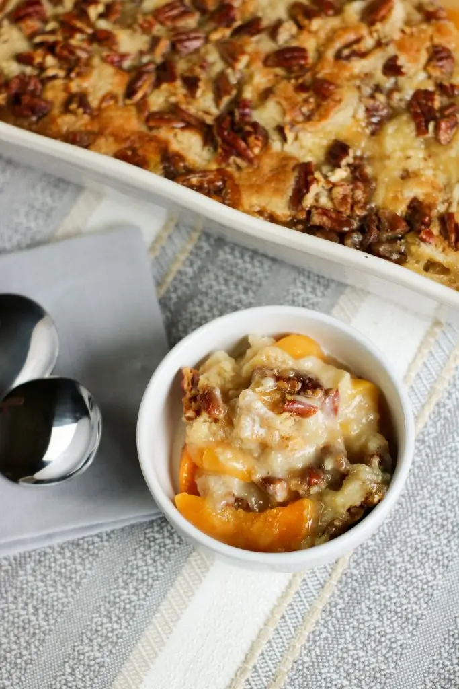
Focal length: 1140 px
Prompt: Give your best guess for how wide the white ramekin is. Use cm.
Response: 9.6 cm

Prompt: How far is the bowl rim from me, looking through this camera? Use cm.
Response: 38.2 cm

Prompt: Using depth, how far is the peach slice @ column 251, row 523 from the bowl rim @ column 314, row 550? Use cm.
Response: 2.5 cm

Prompt: Report the depth value at the white ramekin. Use cm.
Response: 42.8 cm

Prompt: Planning a pinch grasp on the bowl rim: how wide is it? Use cm.
Response: 9.3 cm

Prompt: Tell me how far into the scene the peach slice @ column 251, row 523 sits, measured from the camera. Use cm.
Response: 39.3 cm

